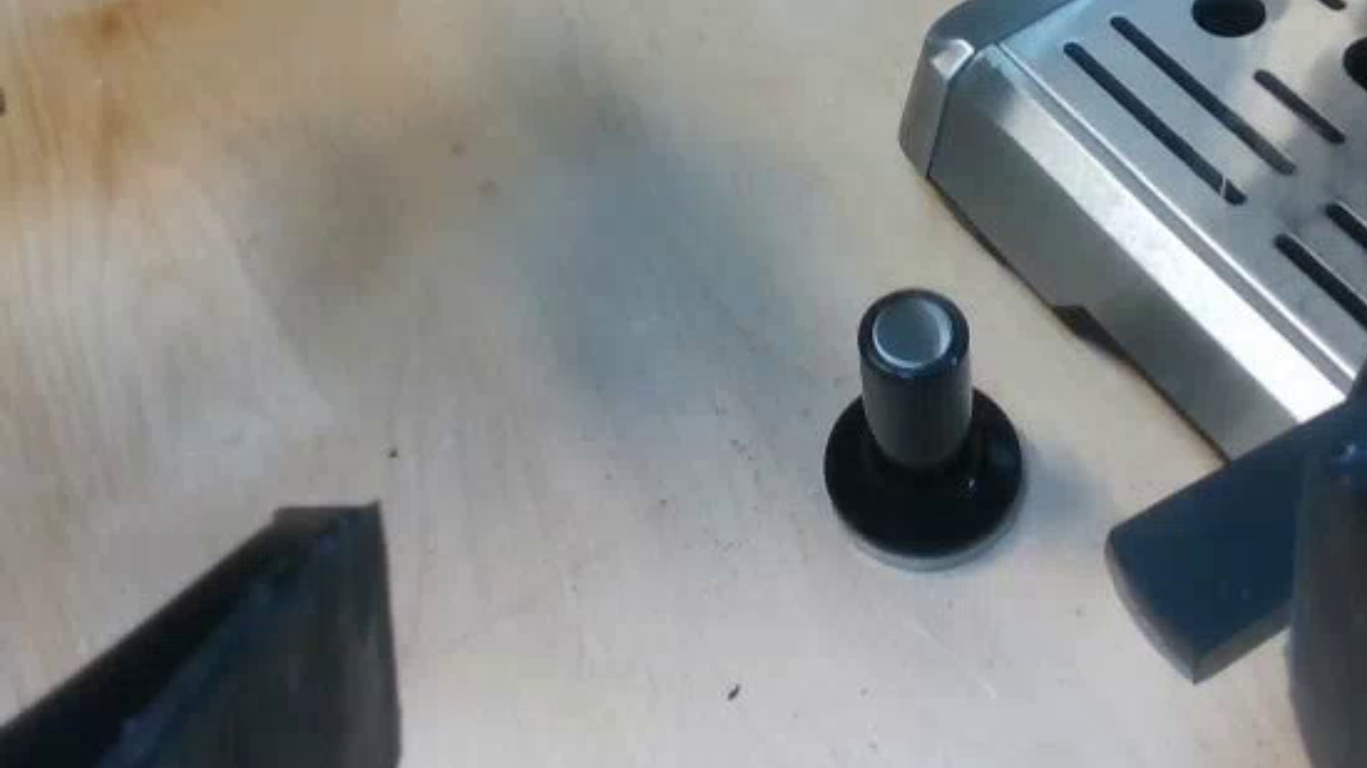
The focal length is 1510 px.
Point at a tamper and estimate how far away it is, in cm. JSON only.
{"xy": [923, 428], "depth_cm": 34.7}
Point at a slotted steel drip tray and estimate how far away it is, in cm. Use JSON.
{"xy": [1169, 90], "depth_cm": 38.5}
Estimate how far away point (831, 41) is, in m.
0.48
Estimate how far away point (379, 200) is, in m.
0.46
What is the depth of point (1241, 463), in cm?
21.8
